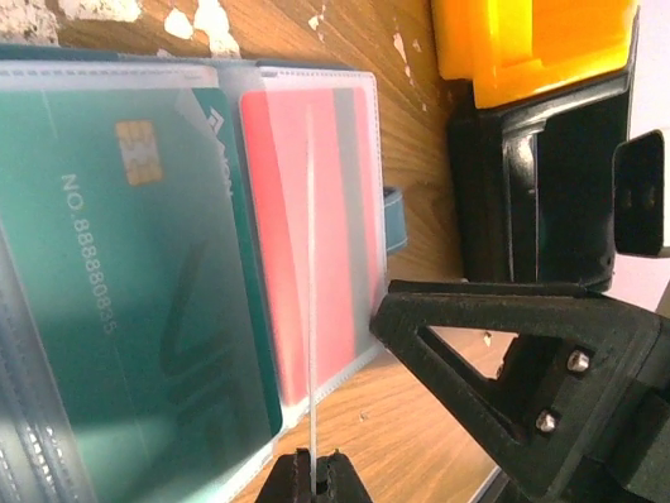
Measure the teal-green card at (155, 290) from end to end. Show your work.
Actual size ≈ 8.5 cm
Edge pixels: (90, 92), (221, 488)
Size in the image = sqrt((221 - 90)^2 + (488 - 92)^2) = 417 px
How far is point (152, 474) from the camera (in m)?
0.10
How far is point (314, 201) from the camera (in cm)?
13.7
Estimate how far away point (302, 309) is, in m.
0.14
